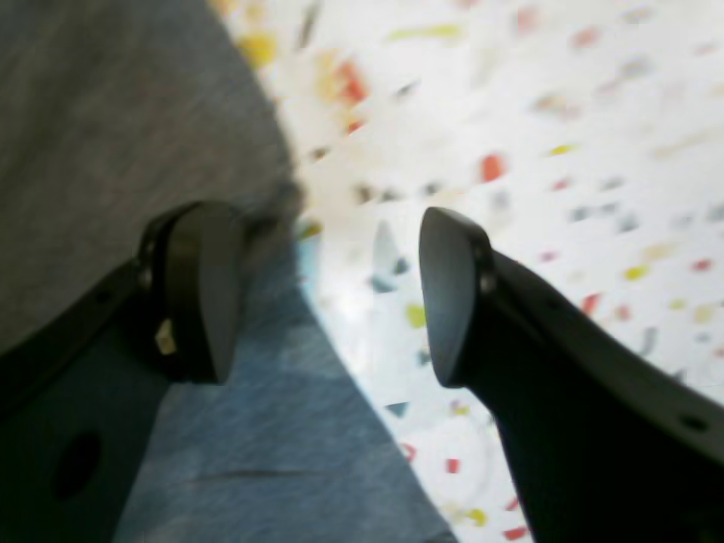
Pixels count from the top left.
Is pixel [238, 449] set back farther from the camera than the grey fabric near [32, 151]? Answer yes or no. yes
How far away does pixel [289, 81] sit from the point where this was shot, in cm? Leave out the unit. 13.9
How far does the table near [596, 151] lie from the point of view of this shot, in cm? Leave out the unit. 17.7
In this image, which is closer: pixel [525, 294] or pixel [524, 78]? pixel [525, 294]
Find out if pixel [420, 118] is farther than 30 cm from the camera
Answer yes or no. no
